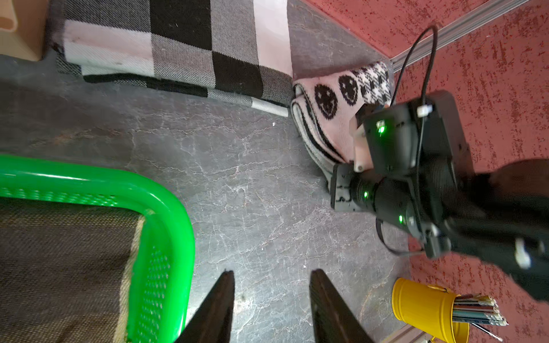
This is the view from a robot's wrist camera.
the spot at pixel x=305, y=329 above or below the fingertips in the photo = below
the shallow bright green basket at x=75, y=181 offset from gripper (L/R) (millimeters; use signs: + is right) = -141
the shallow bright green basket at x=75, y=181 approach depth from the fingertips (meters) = 0.056
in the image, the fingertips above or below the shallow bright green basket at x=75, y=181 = below
